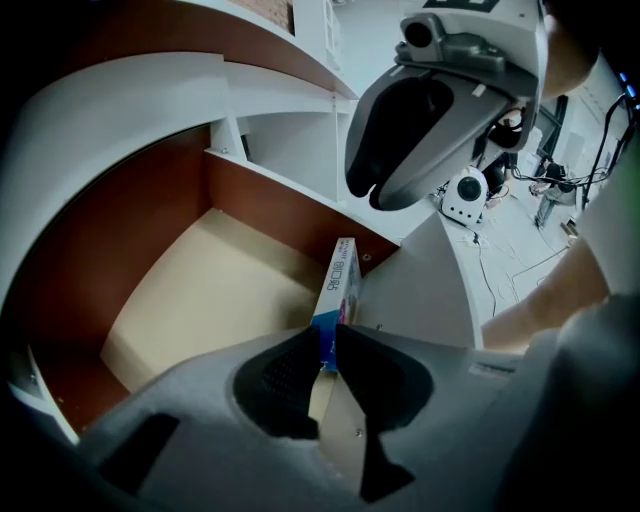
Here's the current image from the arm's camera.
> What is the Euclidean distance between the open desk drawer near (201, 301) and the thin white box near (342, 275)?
165 mm
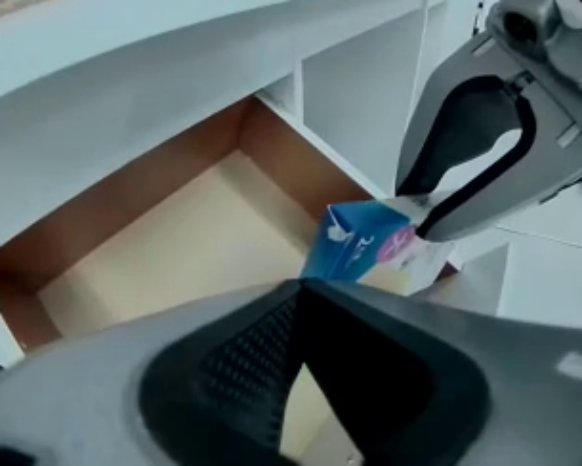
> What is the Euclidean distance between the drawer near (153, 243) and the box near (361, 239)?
227 mm
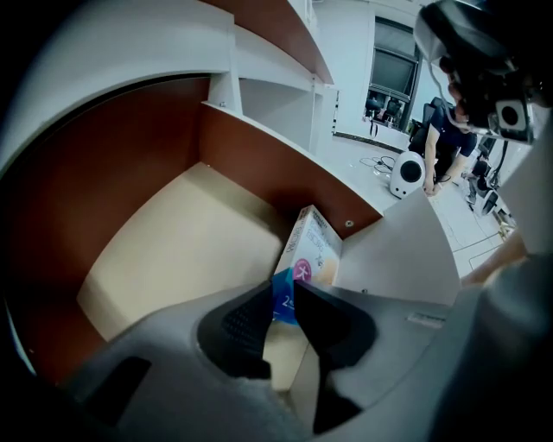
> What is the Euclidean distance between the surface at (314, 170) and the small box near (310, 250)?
91 mm
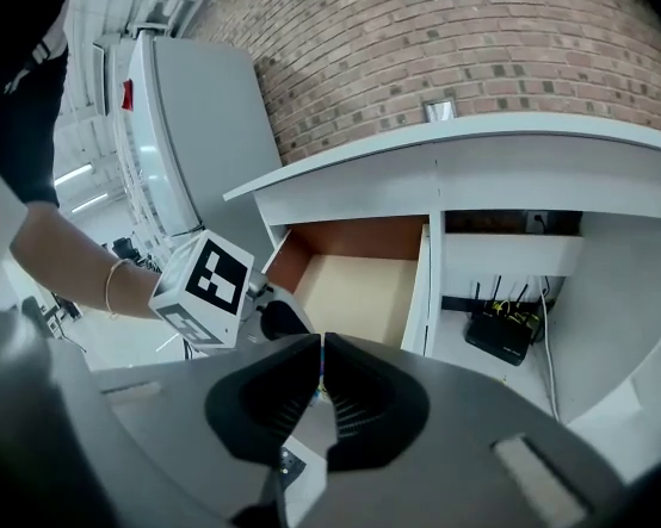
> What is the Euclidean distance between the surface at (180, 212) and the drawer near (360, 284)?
625 mm
